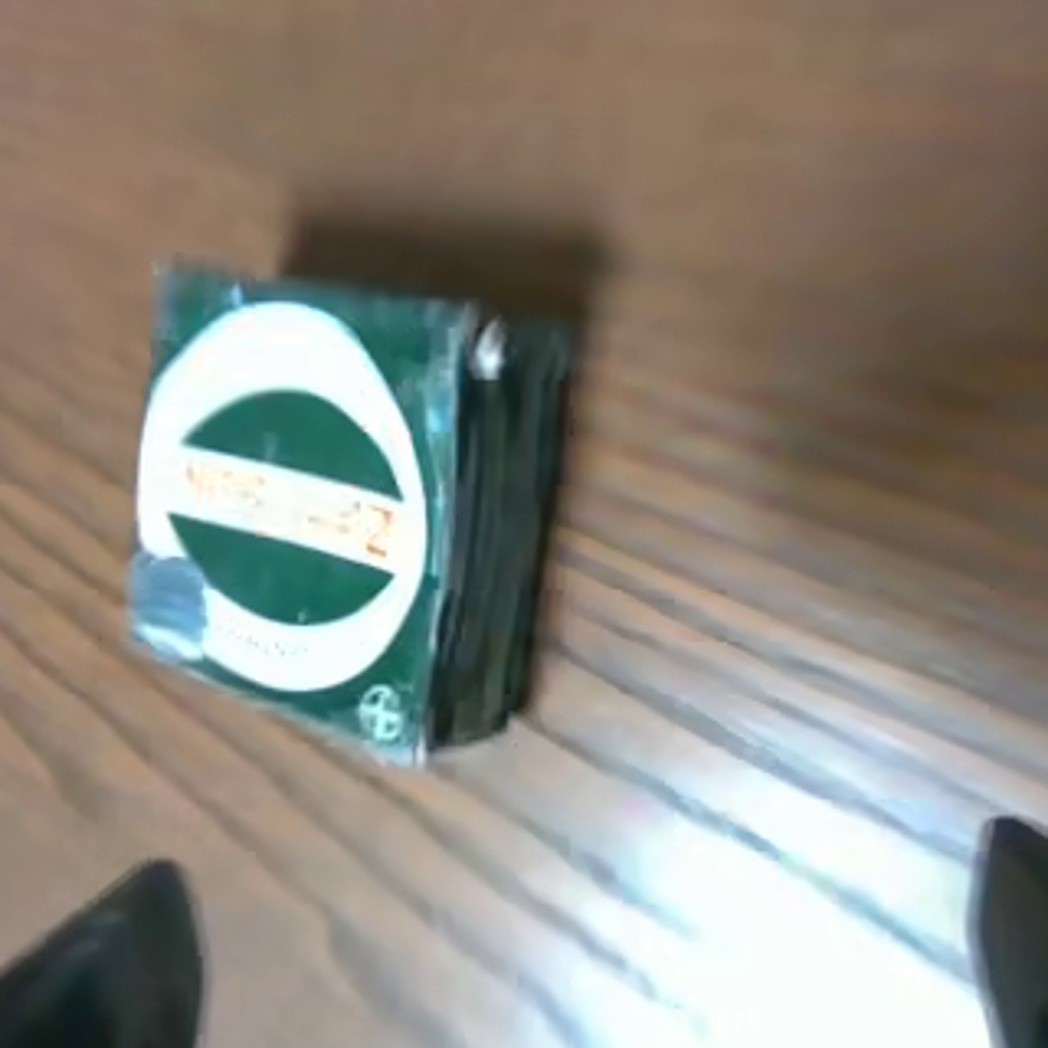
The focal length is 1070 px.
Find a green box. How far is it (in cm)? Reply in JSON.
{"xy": [355, 404], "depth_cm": 14.4}
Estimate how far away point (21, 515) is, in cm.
22.9
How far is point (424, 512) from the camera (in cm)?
14.1
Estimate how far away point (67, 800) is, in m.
0.228
